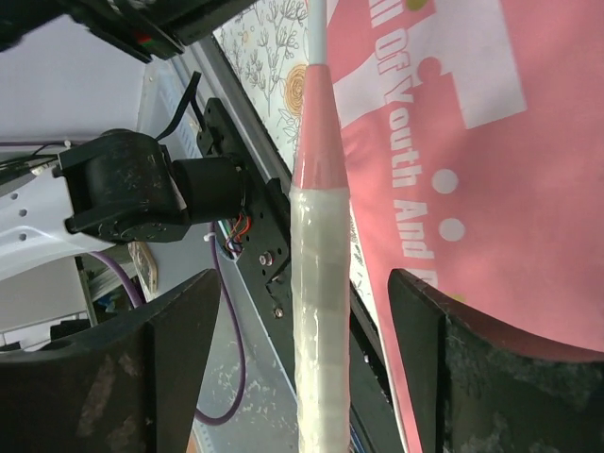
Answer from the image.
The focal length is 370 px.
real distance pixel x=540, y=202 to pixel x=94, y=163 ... 288 millimeters
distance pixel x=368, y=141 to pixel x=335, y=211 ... 76 millimeters
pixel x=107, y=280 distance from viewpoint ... 2184 millimeters
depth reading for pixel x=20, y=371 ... 48 millimeters
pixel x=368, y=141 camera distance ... 208 millimeters
